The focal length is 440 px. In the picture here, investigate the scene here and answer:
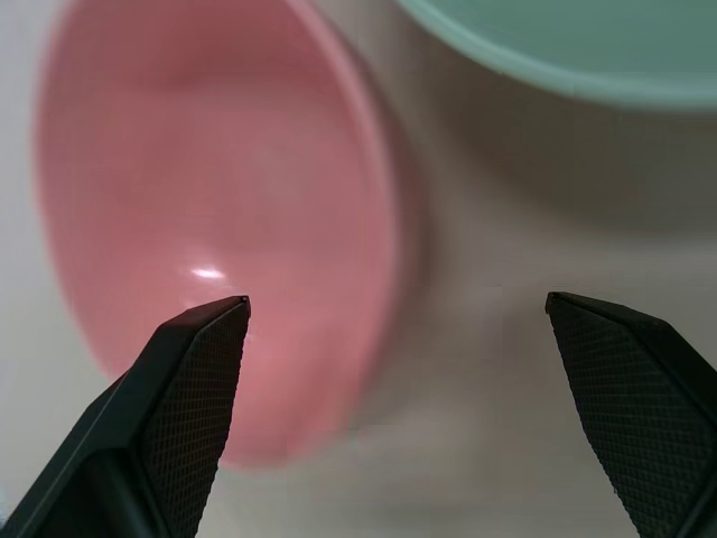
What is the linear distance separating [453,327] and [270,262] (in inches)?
2.90

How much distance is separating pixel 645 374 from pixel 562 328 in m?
0.027

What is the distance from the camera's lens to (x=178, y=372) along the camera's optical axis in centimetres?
6.6

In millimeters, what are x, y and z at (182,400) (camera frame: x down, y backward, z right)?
(20, -66, -27)

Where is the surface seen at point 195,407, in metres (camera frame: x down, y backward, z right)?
(0.022, -0.070, -0.026)

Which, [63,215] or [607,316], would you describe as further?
[63,215]

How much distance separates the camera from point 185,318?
3.15 inches

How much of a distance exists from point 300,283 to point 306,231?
0.019 m

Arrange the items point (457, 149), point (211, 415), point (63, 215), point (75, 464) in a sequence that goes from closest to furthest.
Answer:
point (75, 464) < point (211, 415) < point (457, 149) < point (63, 215)

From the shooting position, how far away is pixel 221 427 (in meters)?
0.081

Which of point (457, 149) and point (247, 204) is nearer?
point (457, 149)

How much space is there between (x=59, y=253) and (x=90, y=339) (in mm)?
38

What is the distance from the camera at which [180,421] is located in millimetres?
66

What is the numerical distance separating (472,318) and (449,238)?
0.082 feet

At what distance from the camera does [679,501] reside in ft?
0.202

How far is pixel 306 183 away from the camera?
0.500ft

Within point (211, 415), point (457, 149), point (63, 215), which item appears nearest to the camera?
point (211, 415)

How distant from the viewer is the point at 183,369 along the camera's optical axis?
67 millimetres

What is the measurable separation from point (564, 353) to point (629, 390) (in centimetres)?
2.2

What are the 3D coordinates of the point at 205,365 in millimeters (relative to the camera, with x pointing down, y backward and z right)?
(16, -75, -26)

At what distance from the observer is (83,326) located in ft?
0.503

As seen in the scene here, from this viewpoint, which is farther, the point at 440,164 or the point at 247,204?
the point at 247,204

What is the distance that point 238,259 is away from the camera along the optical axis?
0.174m
